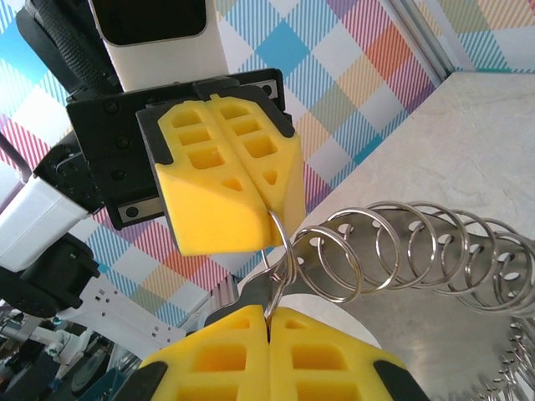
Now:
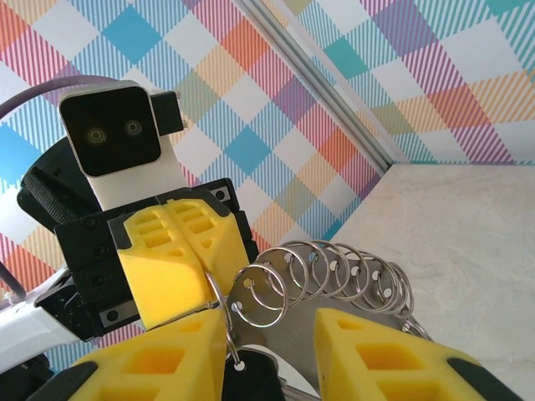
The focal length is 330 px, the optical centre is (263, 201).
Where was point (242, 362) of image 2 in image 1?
moved
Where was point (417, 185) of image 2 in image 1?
[478, 99]
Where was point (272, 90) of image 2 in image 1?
out of view
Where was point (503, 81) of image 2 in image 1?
out of view
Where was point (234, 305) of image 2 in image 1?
moved
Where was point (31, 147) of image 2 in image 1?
hidden
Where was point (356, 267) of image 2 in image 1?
moved
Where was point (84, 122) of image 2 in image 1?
moved
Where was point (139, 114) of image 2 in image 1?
moved
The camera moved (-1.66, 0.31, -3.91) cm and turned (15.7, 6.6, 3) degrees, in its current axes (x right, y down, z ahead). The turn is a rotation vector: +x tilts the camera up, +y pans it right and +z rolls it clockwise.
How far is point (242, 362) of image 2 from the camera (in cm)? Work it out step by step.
In image 1: it moved, so can't triangulate
Estimated depth ≈ 11.3 cm
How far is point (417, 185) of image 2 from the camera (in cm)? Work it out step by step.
In image 1: (478, 99)
Lens distortion: small
With the camera's turn undone = (478, 99) rotated by (-15.7, -6.6, -3) degrees = (416, 187)
Parallax in y = 187 - 185 = 2 px, too small to triangulate
Estimated depth ≈ 71.9 cm
